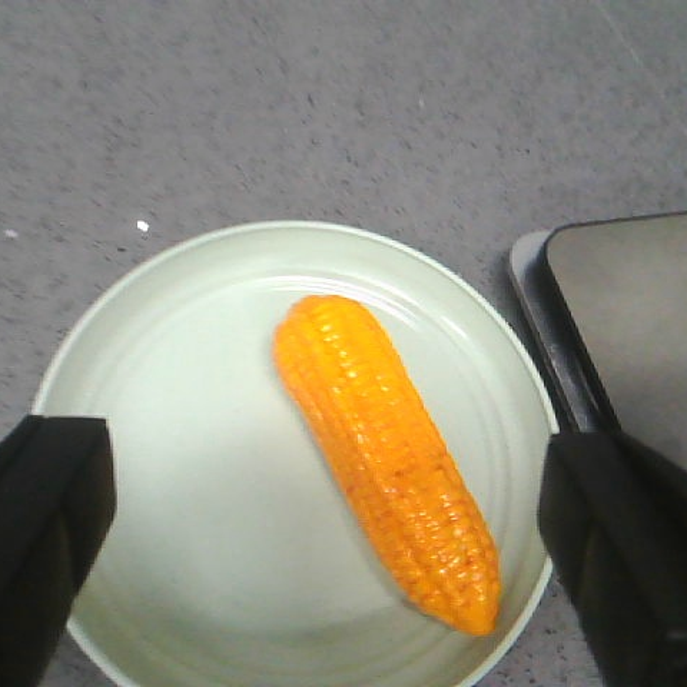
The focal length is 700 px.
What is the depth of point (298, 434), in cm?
28.4
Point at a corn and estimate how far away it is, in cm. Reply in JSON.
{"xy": [385, 457], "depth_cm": 24.8}
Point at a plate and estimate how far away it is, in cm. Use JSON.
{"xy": [178, 487], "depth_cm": 26.6}
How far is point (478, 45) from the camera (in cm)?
43.0
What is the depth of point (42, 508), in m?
0.083
